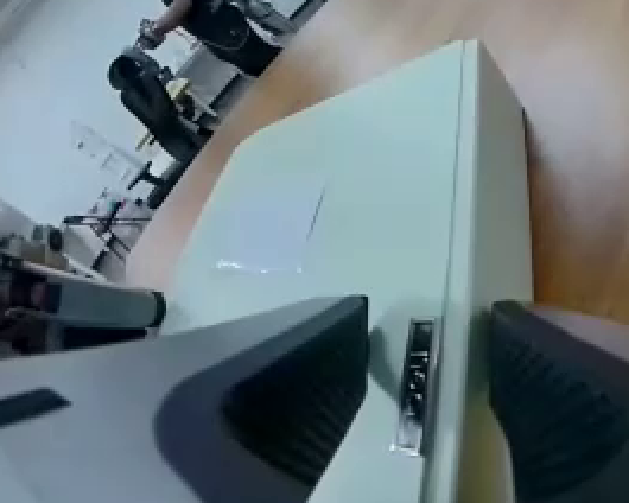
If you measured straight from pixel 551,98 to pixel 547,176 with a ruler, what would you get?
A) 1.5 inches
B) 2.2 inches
B)

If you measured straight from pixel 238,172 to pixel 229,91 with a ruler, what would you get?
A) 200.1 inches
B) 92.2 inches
A)

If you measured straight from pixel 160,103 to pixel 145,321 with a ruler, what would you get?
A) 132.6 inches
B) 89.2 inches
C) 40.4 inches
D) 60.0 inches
B)

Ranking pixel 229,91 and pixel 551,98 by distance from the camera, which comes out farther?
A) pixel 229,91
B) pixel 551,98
A)

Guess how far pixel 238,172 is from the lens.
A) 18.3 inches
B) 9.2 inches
B)

